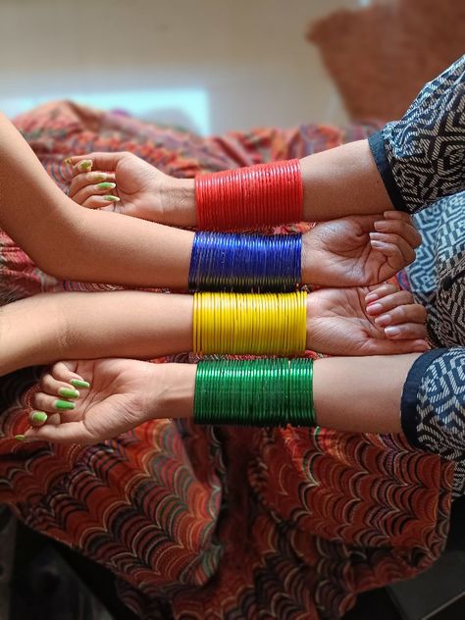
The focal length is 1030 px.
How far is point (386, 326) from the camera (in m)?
1.04
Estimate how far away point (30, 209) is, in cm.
101.8
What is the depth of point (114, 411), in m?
1.01
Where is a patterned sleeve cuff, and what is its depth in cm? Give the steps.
Location: (413, 394)
Edge pixels: (407, 440), (427, 351)
Size in the image = sqrt((427 - 407)^2 + (440 - 351)^2) = 91 px
Physical size: about 8.8 cm
Distance from the camera = focal length * physical size / size in the image = 1030 * 8.8 / 91 = 99.6 cm
